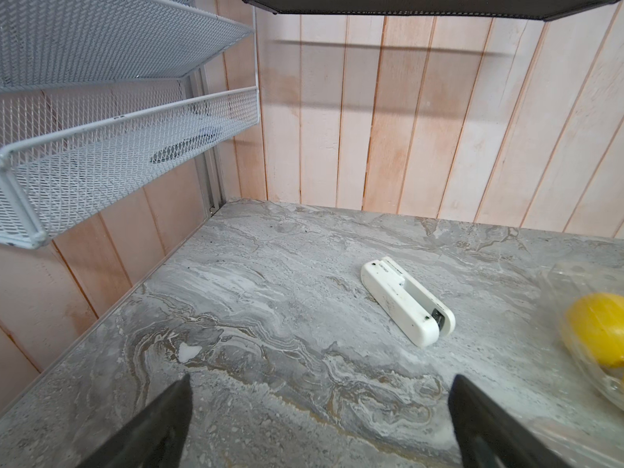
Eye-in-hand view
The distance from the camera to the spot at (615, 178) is 39.6 centimeters.
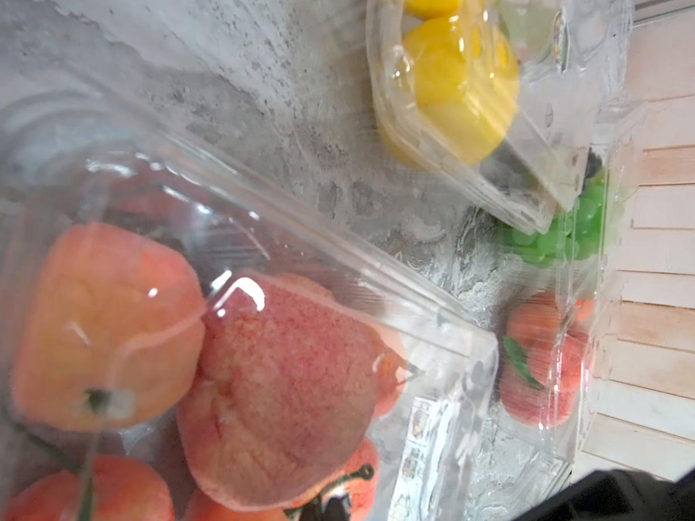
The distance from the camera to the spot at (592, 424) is 72.1 centimeters.
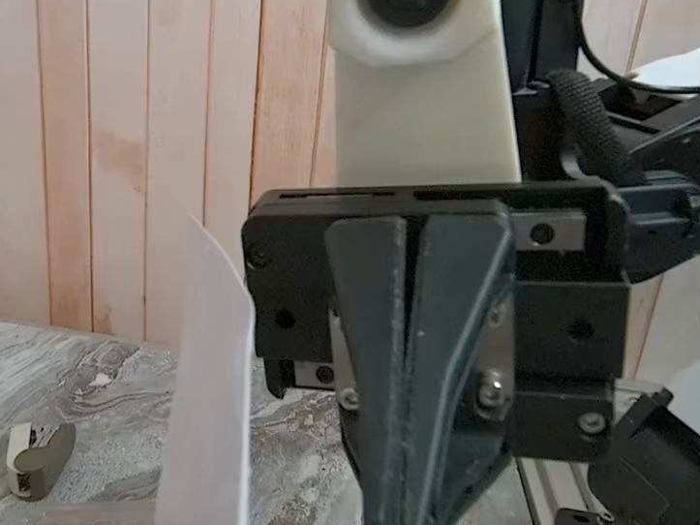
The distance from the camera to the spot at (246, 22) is 62.1 centimeters.
